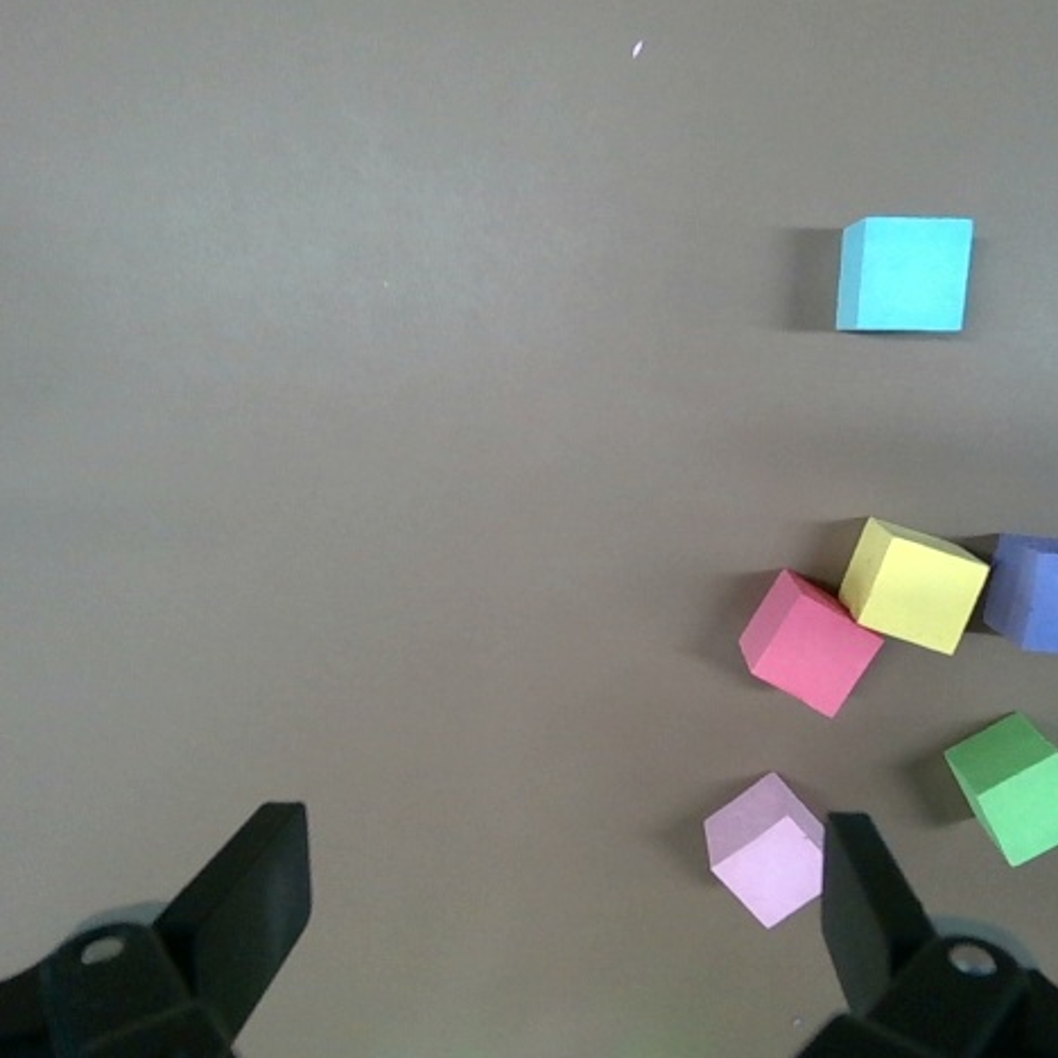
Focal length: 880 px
how far away is the yellow block at (914, 584) from the camera in this shot 0.528 meters
How far back from the lens is the pink block at (803, 645)? 0.536 meters
Give me the width of the pink block at (803, 645), please. 0.074 meters
